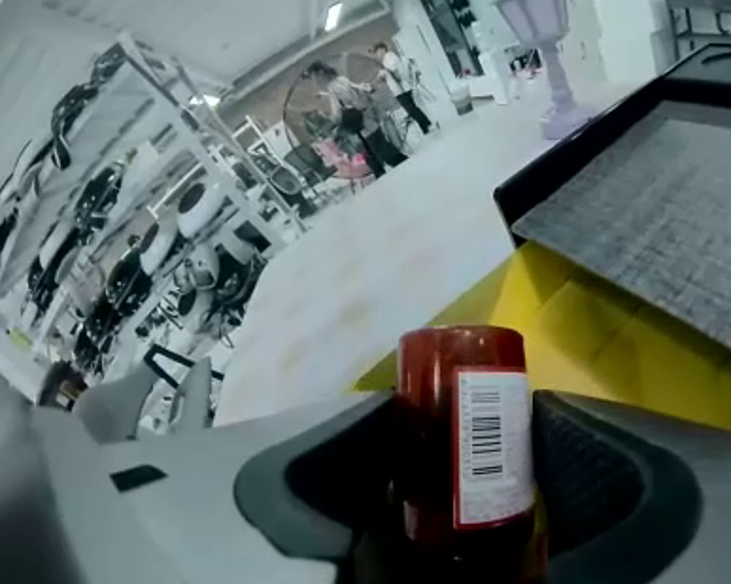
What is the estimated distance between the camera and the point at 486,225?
0.234 metres

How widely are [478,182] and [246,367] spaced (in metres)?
0.331

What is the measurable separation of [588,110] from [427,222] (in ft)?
0.771

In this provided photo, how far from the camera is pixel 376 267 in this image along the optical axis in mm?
297

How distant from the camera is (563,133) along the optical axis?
231 mm

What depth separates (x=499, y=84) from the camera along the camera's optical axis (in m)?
3.479

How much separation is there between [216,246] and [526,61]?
4703mm

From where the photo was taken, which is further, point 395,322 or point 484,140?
point 484,140

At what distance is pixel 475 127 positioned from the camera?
0.436 metres

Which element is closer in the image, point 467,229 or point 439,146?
point 467,229

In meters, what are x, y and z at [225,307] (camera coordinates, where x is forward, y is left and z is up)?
(1.556, 0.737, -0.087)

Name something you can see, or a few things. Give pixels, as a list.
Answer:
- small red bottle (467,490)

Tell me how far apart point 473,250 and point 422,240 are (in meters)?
0.068

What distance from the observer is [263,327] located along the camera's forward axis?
0.355m

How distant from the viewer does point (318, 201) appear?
483.5 centimetres

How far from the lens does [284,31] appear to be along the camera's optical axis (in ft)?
13.596

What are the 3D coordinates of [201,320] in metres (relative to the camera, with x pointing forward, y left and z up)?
(1.593, 0.901, -0.164)

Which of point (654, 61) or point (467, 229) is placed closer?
point (467, 229)
